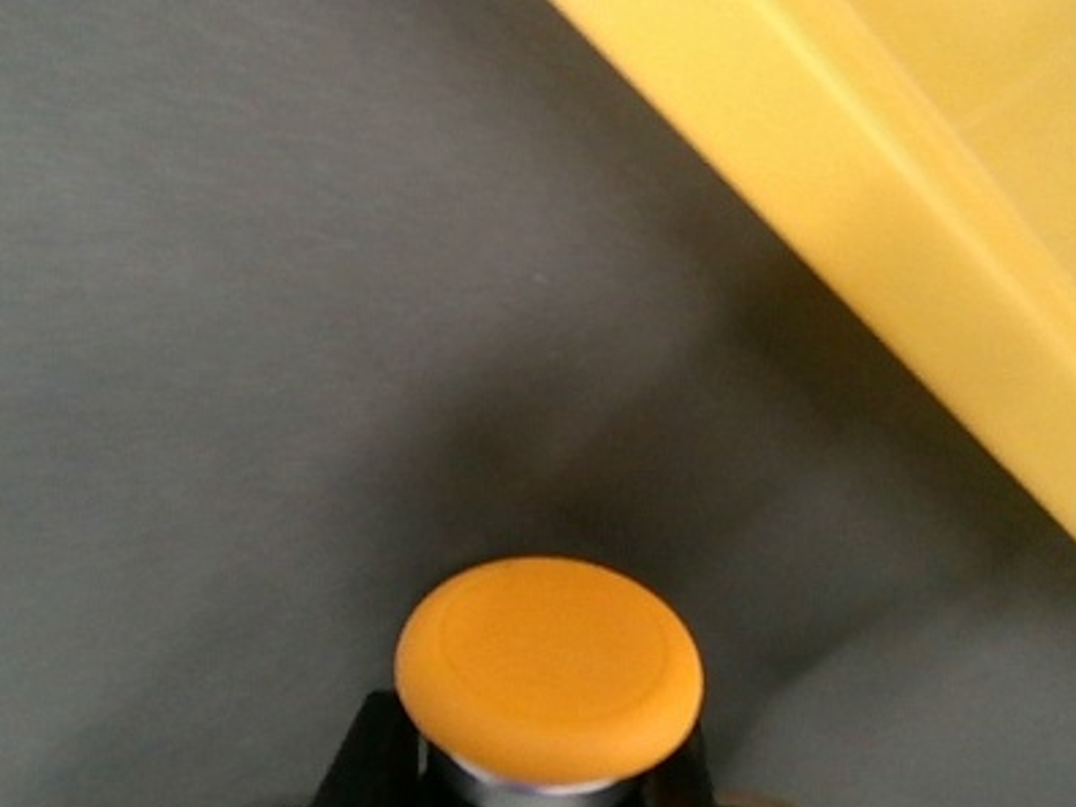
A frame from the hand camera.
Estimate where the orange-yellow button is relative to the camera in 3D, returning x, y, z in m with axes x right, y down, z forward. (-0.003, 0.033, 0.127)
